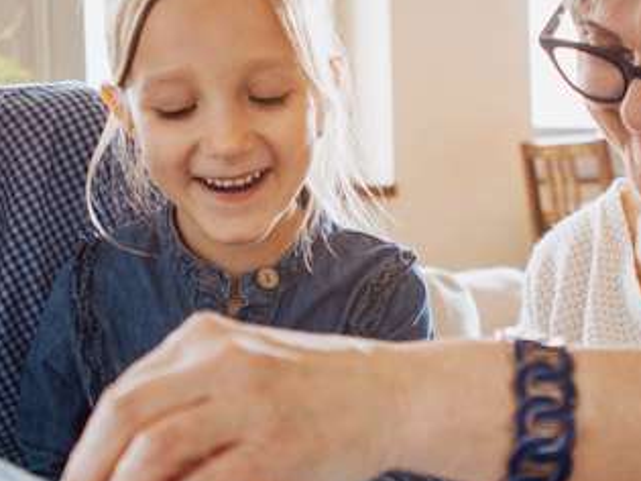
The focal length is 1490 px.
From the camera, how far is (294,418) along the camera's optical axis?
0.69 metres

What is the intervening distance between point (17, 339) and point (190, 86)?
30 cm

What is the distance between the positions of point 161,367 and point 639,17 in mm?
488

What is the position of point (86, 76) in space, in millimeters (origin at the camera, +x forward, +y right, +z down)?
(4315, -665, -465)

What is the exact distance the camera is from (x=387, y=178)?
4.94m

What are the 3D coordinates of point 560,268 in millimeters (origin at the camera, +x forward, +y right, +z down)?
(1274, 207, 24)

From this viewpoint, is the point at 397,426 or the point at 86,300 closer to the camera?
the point at 397,426

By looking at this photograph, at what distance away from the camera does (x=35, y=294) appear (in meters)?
1.44

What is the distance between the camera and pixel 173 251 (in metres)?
1.37

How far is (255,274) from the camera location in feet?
4.50

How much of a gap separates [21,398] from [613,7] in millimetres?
666

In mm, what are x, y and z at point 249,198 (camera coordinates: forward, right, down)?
(1319, -62, -36)

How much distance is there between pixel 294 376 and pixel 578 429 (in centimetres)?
14

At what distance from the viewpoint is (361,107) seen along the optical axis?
197 inches

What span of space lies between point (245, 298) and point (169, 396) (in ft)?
2.20

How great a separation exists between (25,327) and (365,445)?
0.79 meters

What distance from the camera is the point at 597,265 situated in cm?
124

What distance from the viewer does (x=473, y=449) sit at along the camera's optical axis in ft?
2.29

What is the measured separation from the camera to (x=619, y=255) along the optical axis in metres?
1.23

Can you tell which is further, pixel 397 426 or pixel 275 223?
pixel 275 223
